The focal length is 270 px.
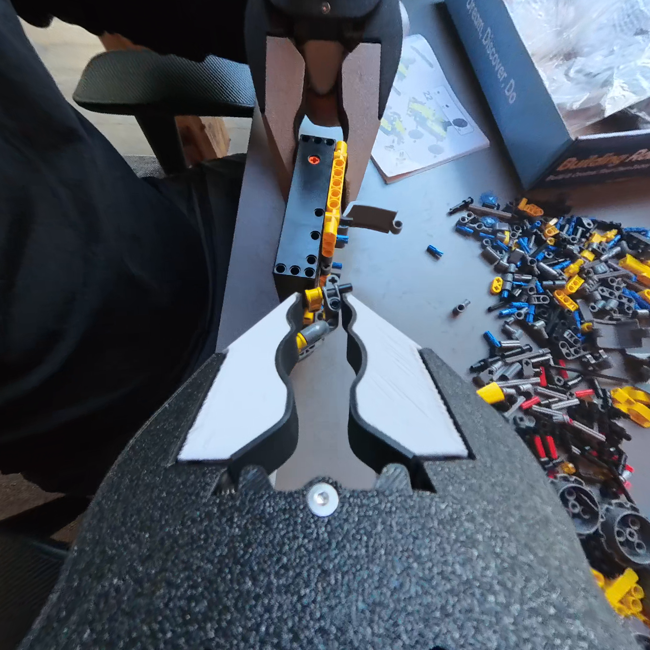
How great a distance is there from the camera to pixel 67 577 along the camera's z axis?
0.045 meters

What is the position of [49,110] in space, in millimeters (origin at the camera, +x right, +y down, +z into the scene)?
(-196, -153, 194)

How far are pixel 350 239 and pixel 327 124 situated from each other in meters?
0.096

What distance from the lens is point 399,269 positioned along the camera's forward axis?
0.843 feet

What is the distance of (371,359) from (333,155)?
144mm

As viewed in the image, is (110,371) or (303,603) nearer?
(303,603)

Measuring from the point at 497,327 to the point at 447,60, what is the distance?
0.333m

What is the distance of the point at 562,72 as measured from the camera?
301 millimetres

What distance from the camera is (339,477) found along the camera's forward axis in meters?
0.209

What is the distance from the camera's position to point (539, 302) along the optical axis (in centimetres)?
24.0

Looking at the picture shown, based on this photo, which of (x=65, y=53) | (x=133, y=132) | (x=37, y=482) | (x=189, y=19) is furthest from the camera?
(x=65, y=53)

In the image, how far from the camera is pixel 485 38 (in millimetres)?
287

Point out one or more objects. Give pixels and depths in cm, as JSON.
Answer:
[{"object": "assembly", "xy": [306, 211], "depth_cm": 16.5}, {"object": "booklet", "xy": [422, 116], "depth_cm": 30.4}, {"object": "dark box", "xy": [510, 88], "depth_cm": 26.8}]

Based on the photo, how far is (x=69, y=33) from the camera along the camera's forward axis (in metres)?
1.329

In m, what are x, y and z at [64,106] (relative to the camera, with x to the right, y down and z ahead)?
(-0.197, -0.165, 0.206)

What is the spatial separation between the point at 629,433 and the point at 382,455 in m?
0.279

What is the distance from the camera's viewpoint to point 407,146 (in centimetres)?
29.4

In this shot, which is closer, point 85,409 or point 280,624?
point 280,624
